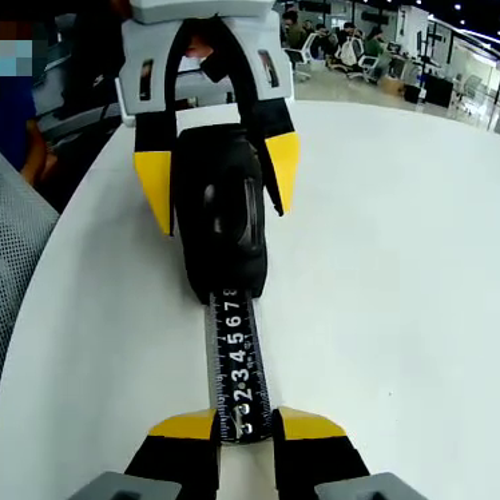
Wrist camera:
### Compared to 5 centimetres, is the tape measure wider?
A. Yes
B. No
B

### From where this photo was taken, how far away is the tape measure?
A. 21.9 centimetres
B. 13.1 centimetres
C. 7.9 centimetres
B

